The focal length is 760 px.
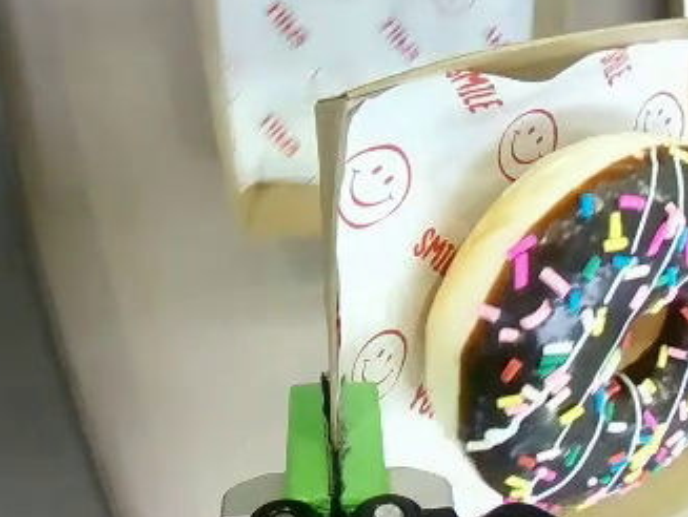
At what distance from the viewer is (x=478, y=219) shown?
0.496ft

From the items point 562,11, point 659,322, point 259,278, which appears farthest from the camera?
point 259,278

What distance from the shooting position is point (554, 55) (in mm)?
142

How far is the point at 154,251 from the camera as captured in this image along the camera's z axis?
307mm

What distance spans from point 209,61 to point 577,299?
0.583ft

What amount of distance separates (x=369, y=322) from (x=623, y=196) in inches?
2.21

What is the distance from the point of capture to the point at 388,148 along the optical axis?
135mm

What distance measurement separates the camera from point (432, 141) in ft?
0.456

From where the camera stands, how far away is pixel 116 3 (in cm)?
26.5

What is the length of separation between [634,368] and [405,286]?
6.3cm

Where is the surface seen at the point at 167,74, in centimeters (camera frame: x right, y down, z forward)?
(-6.8, -7.0, 27.9)

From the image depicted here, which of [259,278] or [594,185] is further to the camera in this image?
[259,278]

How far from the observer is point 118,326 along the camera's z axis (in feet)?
1.049

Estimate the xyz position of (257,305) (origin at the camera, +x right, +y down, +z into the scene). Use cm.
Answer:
(-3.7, 2.0, 32.3)

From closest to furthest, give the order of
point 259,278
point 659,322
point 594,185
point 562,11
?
point 594,185 < point 659,322 < point 562,11 < point 259,278

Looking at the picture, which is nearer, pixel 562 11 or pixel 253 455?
pixel 562 11

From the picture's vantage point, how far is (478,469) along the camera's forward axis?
163 mm

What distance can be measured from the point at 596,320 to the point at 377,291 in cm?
4.6

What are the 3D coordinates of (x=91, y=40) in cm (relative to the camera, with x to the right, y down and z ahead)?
(-9.6, -8.2, 27.0)

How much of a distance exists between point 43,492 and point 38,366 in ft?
0.251

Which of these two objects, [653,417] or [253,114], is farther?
[253,114]

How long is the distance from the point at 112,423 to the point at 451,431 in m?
0.226

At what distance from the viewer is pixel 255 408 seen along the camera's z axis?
34.5 centimetres
